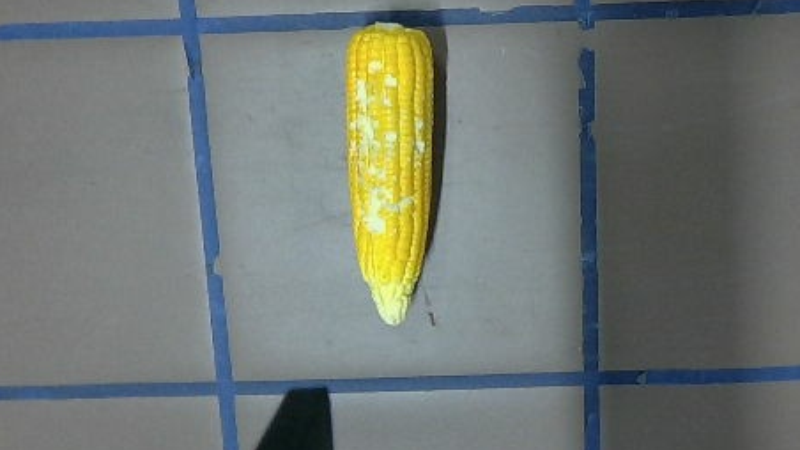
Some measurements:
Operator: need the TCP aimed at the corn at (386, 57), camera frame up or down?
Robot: up
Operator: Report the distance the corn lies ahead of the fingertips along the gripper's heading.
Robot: 11.7 inches
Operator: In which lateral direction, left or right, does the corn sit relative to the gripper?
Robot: left
